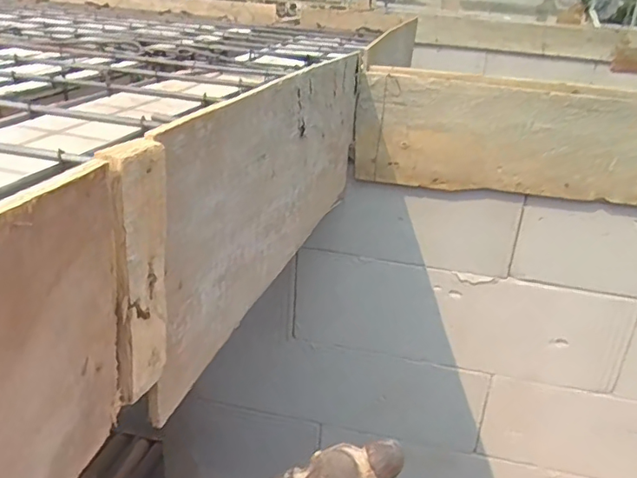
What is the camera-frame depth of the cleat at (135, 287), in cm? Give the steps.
Opposite edges: (124, 142), (150, 388)
Real size across the view ≈ 13.7 cm
Size in pixels = sqrt((150 - 124)^2 + (388 - 142)^2) = 247 px
Focal length ≈ 560 px
Depth = focal length * real size / size in pixels = 560 * 13.7 / 247 = 31.1 cm
